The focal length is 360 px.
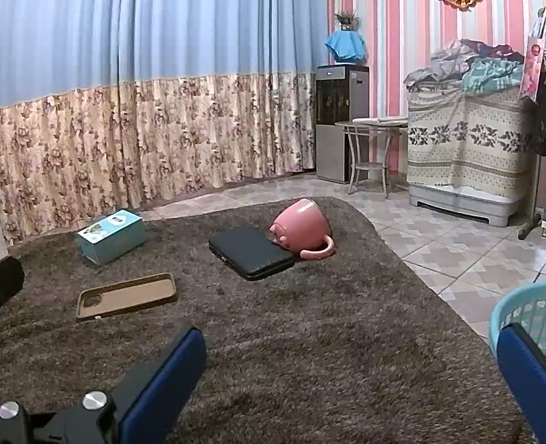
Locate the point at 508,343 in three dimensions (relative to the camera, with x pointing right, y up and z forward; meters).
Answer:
(0.069, -0.038, 0.085)

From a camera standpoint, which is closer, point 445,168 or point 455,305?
point 455,305

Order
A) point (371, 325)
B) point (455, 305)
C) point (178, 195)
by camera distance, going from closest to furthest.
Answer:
point (371, 325) < point (455, 305) < point (178, 195)

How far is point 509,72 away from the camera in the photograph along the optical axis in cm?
154.9

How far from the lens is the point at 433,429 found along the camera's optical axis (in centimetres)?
22.4

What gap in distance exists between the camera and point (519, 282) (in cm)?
124.2

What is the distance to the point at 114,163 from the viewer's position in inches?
94.53

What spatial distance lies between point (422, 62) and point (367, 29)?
65.9 centimetres

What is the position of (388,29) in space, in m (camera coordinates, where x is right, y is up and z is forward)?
(0.899, 1.638, 2.569)

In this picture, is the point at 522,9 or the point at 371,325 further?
the point at 522,9

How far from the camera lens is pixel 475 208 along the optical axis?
1.90 m

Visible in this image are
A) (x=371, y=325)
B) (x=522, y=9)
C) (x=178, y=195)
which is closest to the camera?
(x=371, y=325)

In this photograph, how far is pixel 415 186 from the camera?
222.8 centimetres

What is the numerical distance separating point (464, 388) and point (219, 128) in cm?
279.8

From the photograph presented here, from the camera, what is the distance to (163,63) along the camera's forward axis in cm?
239.7

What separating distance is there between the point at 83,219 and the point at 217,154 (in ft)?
3.96

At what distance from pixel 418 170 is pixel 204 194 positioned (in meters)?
1.69

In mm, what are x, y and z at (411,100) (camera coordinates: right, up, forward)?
(880, 803, 2105)

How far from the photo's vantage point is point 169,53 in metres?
2.39

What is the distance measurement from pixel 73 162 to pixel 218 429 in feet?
8.10

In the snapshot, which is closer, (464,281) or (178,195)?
(464,281)

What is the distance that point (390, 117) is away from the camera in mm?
2763

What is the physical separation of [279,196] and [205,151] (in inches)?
28.22
